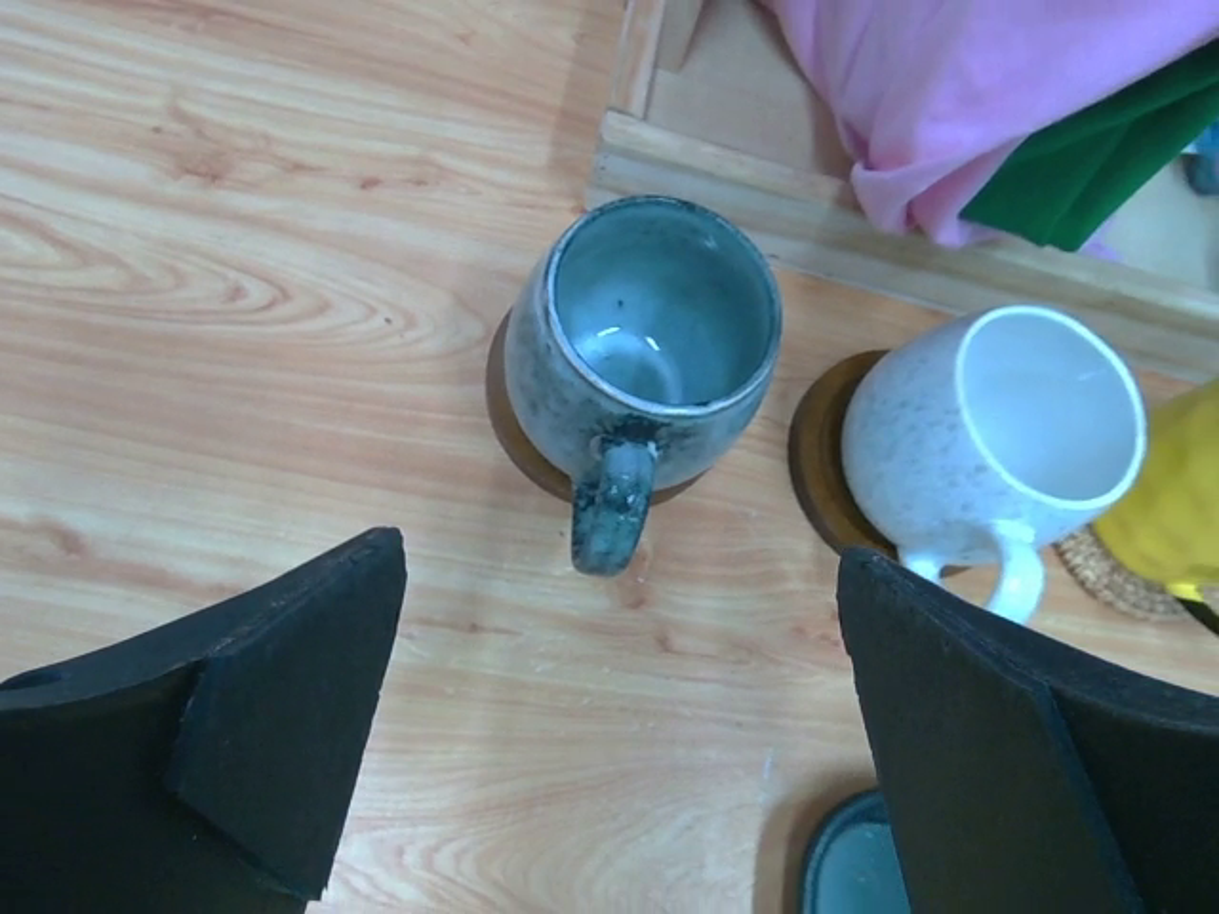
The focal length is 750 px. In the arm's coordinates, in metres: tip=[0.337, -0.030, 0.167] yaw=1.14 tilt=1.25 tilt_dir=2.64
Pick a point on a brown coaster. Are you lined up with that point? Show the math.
Brown coaster: at (547, 484)
Spot straight below the gripper: (542, 648)
Gap right in the image ≈ -0.002 m
Gap up in the image ≈ 0.064 m
Image right, in the arm's axes = (cos(yaw), sin(yaw)) = (cos(1.14), sin(1.14)) = (0.418, 0.909)
Image up, in the arm's axes = (-sin(yaw), cos(yaw)) = (-0.909, 0.418)
Move = gap right * image right + gap up * image up = -0.002 * (0.418, 0.909) + 0.064 * (-0.909, 0.418) = (-0.059, 0.025) m
Goal = tip + move = (0.337, -0.030) + (-0.059, 0.025) = (0.278, -0.005) m
Distance to move = sqrt((-0.059)^2 + 0.025^2) = 0.064 m
Lined up (within 0.02 m)? 0.064 >= 0.02, so no
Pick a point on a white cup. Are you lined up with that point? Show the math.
White cup: at (997, 429)
Spot straight below the gripper: (542, 648)
Gap right in the image ≈ 0.190 m
Gap up in the image ≈ 0.096 m
Image right, in the arm's axes = (cos(yaw), sin(yaw)) = (cos(1.14), sin(1.14)) = (0.418, 0.909)
Image up, in the arm's axes = (-sin(yaw), cos(yaw)) = (-0.909, 0.418)
Move = gap right * image right + gap up * image up = 0.190 * (0.418, 0.909) + 0.096 * (-0.909, 0.418) = (-0.008, 0.213) m
Goal = tip + move = (0.337, -0.030) + (-0.008, 0.213) = (0.329, 0.183) m
Distance to move = sqrt((-0.008)^2 + 0.213^2) = 0.213 m
Lined up (within 0.02 m)? 0.213 >= 0.02, so no
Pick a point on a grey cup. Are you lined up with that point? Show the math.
Grey cup: at (640, 347)
Spot straight below the gripper: (542, 648)
Gap right in the image ≈ 0.034 m
Gap up in the image ≈ 0.123 m
Image right, in the arm's axes = (cos(yaw), sin(yaw)) = (cos(1.14), sin(1.14)) = (0.418, 0.909)
Image up, in the arm's axes = (-sin(yaw), cos(yaw)) = (-0.909, 0.418)
Move = gap right * image right + gap up * image up = 0.034 * (0.418, 0.909) + 0.123 * (-0.909, 0.418) = (-0.098, 0.082) m
Goal = tip + move = (0.337, -0.030) + (-0.098, 0.082) = (0.239, 0.052) m
Distance to move = sqrt((-0.098)^2 + 0.082^2) = 0.128 m
Lined up (within 0.02 m)? 0.128 >= 0.02, so no
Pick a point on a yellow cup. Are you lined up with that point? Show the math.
Yellow cup: at (1162, 532)
Spot straight below the gripper: (542, 648)
Gap right in the image ≈ 0.257 m
Gap up in the image ≈ 0.053 m
Image right, in the arm's axes = (cos(yaw), sin(yaw)) = (cos(1.14), sin(1.14)) = (0.418, 0.909)
Image up, in the arm's axes = (-sin(yaw), cos(yaw)) = (-0.909, 0.418)
Move = gap right * image right + gap up * image up = 0.257 * (0.418, 0.909) + 0.053 * (-0.909, 0.418) = (0.059, 0.256) m
Goal = tip + move = (0.337, -0.030) + (0.059, 0.256) = (0.396, 0.226) m
Distance to move = sqrt(0.059^2 + 0.256^2) = 0.263 m
Lined up (within 0.02 m)? 0.263 >= 0.02, so no
